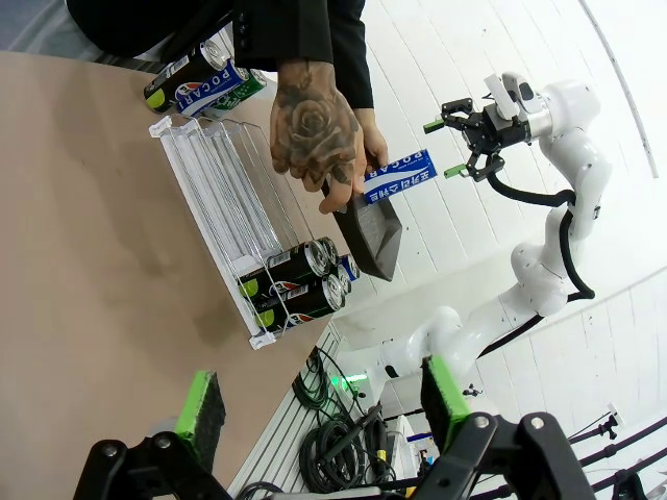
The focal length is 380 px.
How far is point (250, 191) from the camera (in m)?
0.718
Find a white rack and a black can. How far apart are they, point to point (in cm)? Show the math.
White rack: at (219, 167), depth ~ 64.5 cm
Black can: at (295, 268), depth ~ 52.6 cm
Gap across the image ~ 23.2 cm
Depth gap = 64.5 - 52.6 = 11.9 cm
Total distance = sqrt(gap across the image**2 + depth gap**2) = sqrt(23.2**2 + 11.9**2) = 26.1 cm
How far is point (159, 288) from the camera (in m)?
0.429
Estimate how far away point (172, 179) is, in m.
0.520
